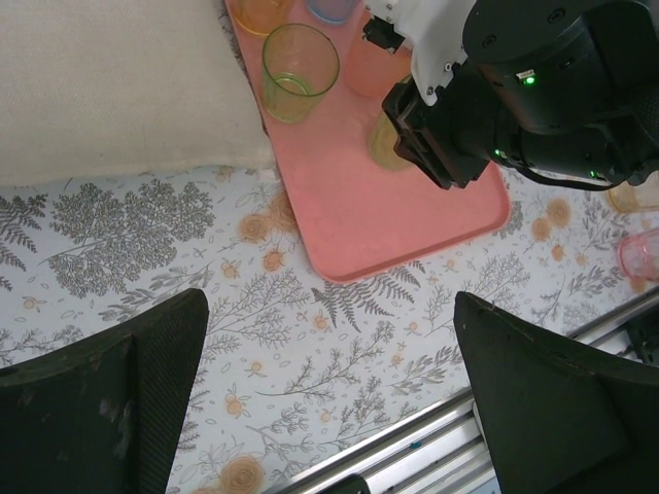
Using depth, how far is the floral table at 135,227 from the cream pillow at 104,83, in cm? 14.7 cm
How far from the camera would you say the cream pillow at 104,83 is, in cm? 27.9 cm
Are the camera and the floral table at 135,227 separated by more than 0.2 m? yep
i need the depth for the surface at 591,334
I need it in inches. 20.6 in
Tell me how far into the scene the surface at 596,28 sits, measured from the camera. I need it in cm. 15.3 cm
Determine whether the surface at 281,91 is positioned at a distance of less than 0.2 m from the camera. nope
